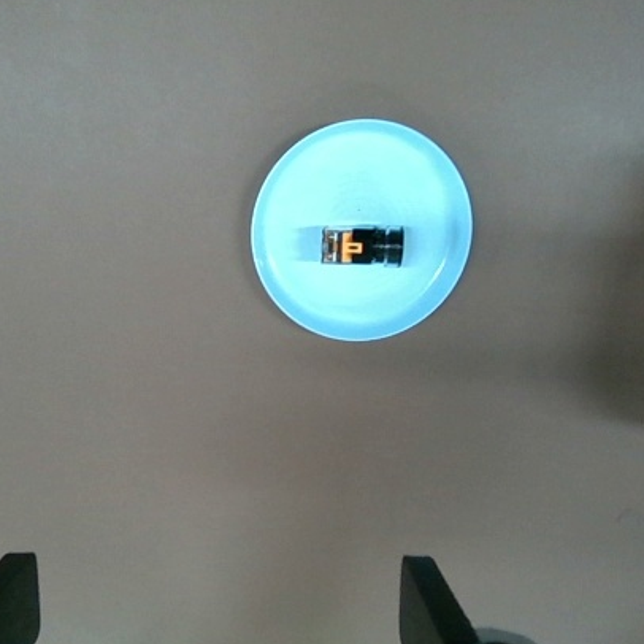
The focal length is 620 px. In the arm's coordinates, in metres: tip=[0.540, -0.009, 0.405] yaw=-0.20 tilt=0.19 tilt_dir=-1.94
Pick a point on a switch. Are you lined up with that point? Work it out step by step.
Switch: at (362, 248)
Going straight down, the gripper lands at: (261, 304)
Error right in the picture ≈ 0.085 m
Error up in the picture ≈ 0.054 m
Picture right, in the arm's axes = (cos(yaw), sin(yaw)) = (cos(-0.20), sin(-0.20)) = (0.980, -0.199)
Picture up, in the arm's axes = (-sin(yaw), cos(yaw)) = (0.199, 0.980)
Move = error right × picture right + error up × picture up = 0.085 × (0.980, -0.199) + 0.054 × (0.199, 0.980) = (0.094, 0.036) m
Target = tip + move = (0.540, -0.009) + (0.094, 0.036) = (0.634, 0.027) m
Length of the move = √(0.094² + 0.036²) = 0.101 m
Lined up (within 0.02 m)? 0.101 ≥ 0.02, so no
